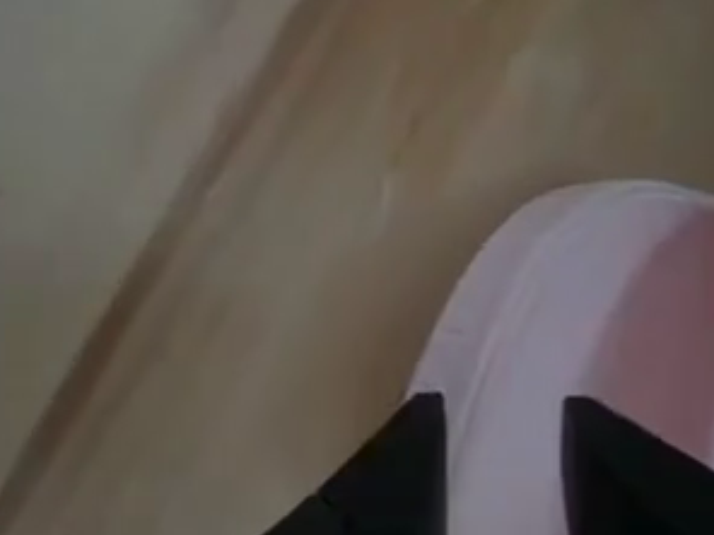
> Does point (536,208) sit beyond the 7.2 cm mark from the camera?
yes
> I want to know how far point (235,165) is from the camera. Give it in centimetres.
13.4
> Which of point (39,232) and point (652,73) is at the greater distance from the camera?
point (652,73)
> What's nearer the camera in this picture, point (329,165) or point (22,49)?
point (22,49)
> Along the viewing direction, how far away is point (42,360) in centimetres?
12.2
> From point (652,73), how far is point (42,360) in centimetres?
14.9
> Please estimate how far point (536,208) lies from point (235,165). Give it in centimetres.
5.9
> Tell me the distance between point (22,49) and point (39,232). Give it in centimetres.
2.6
